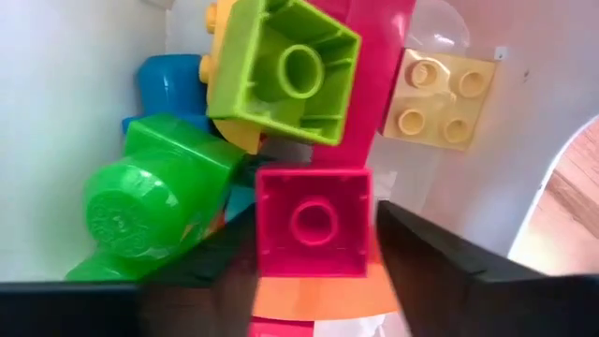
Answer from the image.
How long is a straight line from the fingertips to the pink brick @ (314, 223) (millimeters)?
About 18 mm.

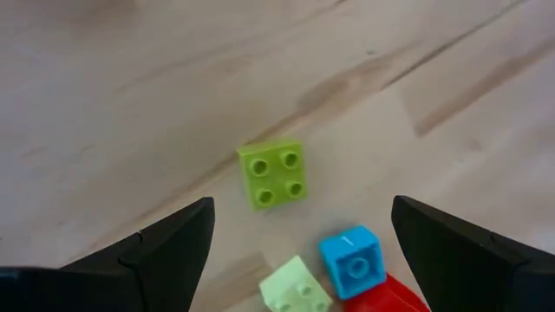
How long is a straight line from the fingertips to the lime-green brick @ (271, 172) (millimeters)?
About 38 mm.

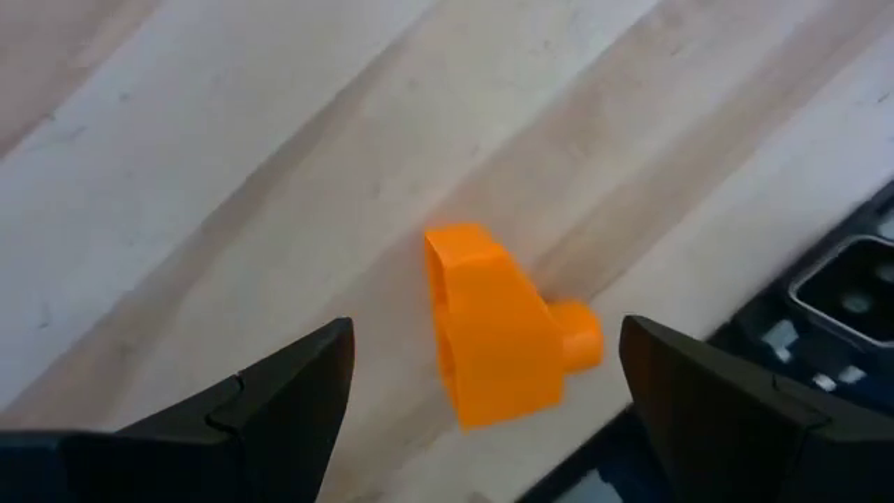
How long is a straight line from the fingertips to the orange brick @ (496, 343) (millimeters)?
About 33 mm.

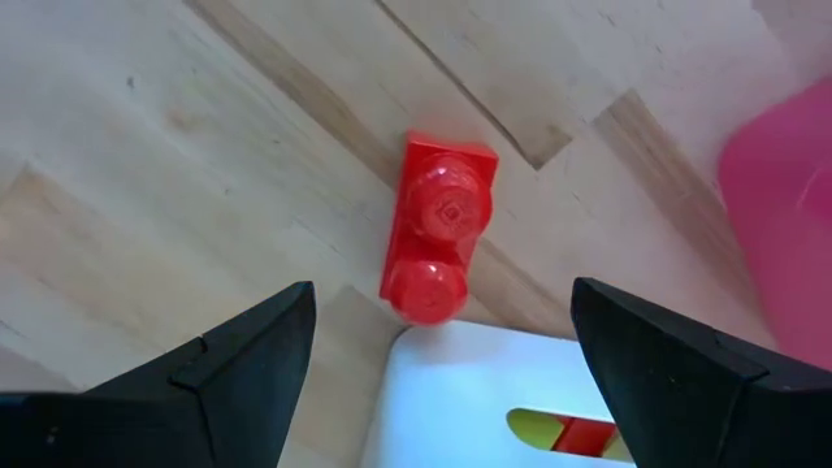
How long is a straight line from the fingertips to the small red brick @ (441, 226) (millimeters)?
About 34 mm.

